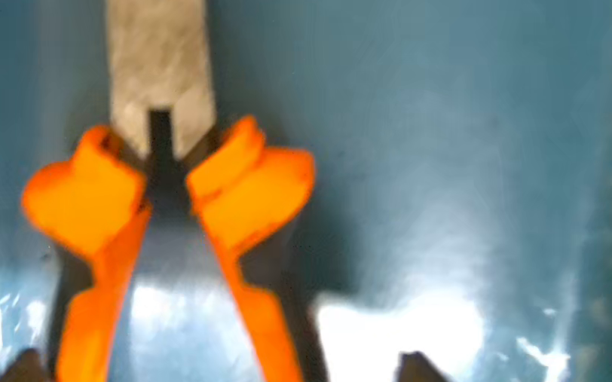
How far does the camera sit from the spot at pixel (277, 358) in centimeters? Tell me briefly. Close to 10.5 cm.
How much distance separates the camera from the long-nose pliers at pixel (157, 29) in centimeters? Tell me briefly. Depth: 9.5 cm.
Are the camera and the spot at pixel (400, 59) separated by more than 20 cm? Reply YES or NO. NO
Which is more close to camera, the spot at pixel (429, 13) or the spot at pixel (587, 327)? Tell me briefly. The spot at pixel (429, 13) is closest.
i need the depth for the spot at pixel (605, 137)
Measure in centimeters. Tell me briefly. About 11.7 cm.
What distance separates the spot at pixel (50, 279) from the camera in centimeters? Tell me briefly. I'd estimate 11.7 cm.
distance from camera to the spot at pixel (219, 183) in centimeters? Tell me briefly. Roughly 10.3 cm.
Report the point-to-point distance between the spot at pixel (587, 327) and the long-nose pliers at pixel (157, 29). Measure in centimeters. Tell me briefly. Somewhere around 11.2 cm.
